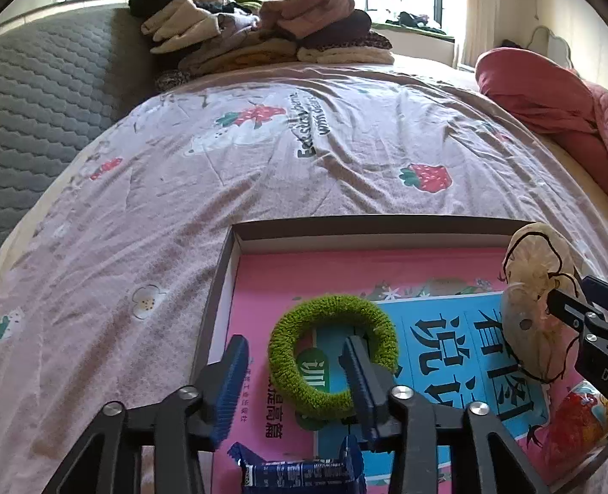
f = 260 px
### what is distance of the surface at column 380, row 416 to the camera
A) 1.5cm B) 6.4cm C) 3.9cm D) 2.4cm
B

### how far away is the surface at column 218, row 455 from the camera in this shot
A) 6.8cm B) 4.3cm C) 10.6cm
C

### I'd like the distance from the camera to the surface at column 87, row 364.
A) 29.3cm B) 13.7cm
B

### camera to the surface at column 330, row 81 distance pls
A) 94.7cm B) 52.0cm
B

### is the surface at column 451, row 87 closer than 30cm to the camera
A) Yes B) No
B

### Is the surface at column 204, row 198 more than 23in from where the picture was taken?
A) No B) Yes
A

